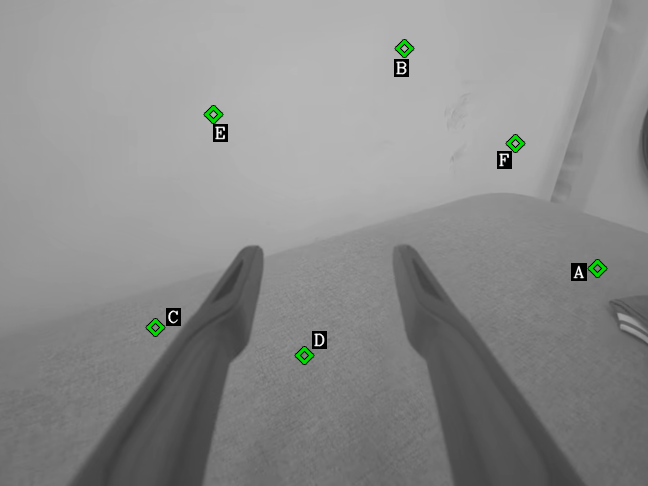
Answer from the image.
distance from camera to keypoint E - 436 mm
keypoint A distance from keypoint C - 424 mm
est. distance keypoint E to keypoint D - 343 mm
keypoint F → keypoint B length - 410 mm
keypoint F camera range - 769 mm
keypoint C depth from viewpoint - 279 mm
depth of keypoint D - 240 mm
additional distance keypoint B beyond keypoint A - 214 mm
